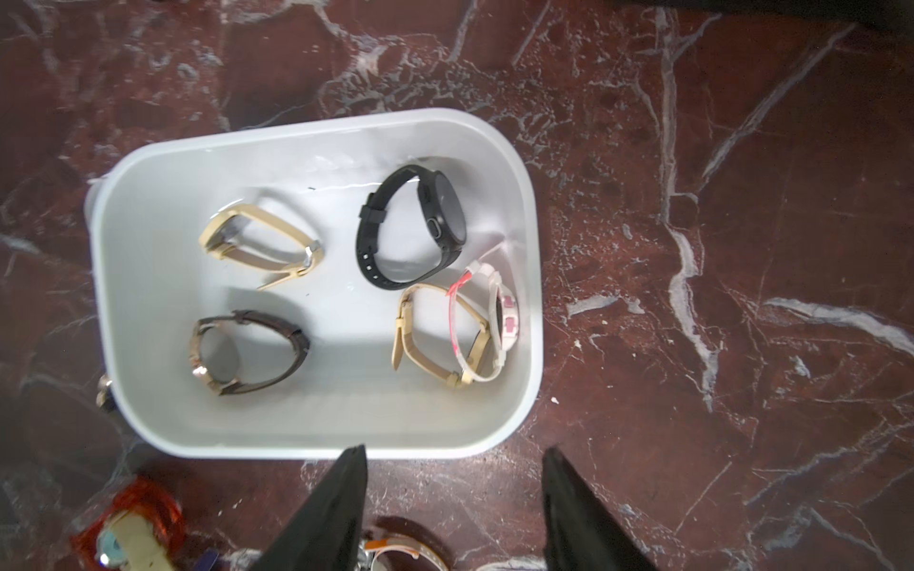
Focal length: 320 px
Input: Please tell me the depth of the black watch at pixel [410, 227] as seen from the camera.
[1] 77.0 cm
[2] 22.2 cm
[3] 41.3 cm
Output: [2] 22.2 cm
Input: Could you estimate how far the white-and-pink watch at pixel [505, 317] is from the camera?
[1] 18.2 cm
[2] 8.9 cm
Output: [1] 18.2 cm
Input: left or right of the jaws: the white-and-pink watch at pixel [505, 317]
[1] left
[2] right
Output: [2] right
Input: Which way should you move, and how far in each direction, so you point directly at the black watch at pixel [410, 227]?
[1] 2.8 cm to the left / 1.9 cm up
[2] 2.8 cm to the right / 1.9 cm up
Output: [1] 2.8 cm to the left / 1.9 cm up
Input: State the lateral offset of the white storage box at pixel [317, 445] with respect to the gripper tips.
[1] 7.2 cm to the right
[2] 7.2 cm to the left
Output: [2] 7.2 cm to the left
Input: Would a 2 cm advance of the TCP along its approach vector fall short of the white storage box?
[1] No
[2] Yes
Output: [2] Yes
